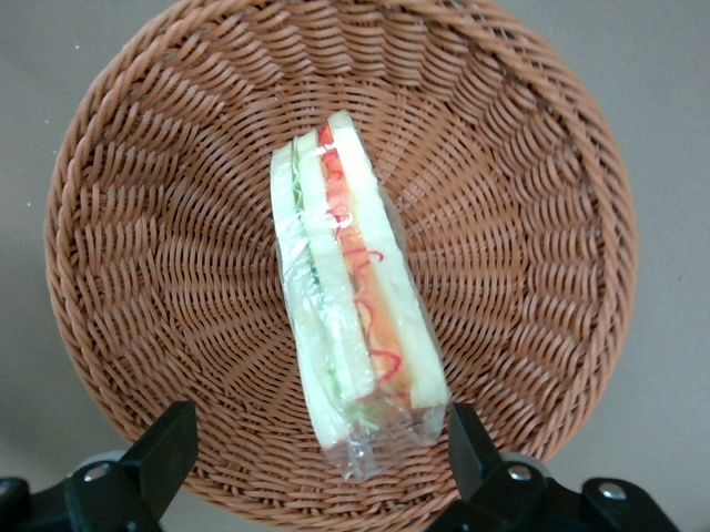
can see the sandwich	yes
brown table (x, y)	can't see any brown table
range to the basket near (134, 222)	24.6 cm
